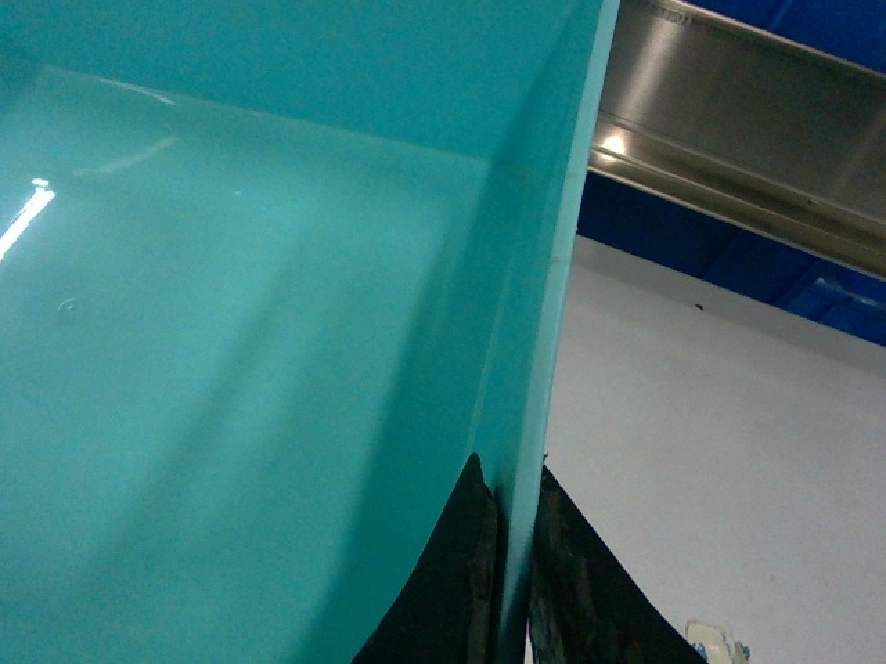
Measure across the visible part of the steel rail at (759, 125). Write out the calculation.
True size ~ 10.3 cm
Edge pixels: (725, 218), (790, 42)
Apparent size = sqrt((790 - 725)**2 + (218 - 42)**2) = 188 px
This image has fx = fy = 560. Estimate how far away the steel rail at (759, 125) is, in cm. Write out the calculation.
Distance = focal length * true size / apparent size = 560 * 10.3 / 188 = 30.7 cm
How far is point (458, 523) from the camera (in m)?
0.08
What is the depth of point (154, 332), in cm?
19.8
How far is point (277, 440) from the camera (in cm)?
18.6
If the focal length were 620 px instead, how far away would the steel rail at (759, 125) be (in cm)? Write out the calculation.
Distance = focal length * true size / apparent size = 620 * 10.3 / 188 = 34.0 cm
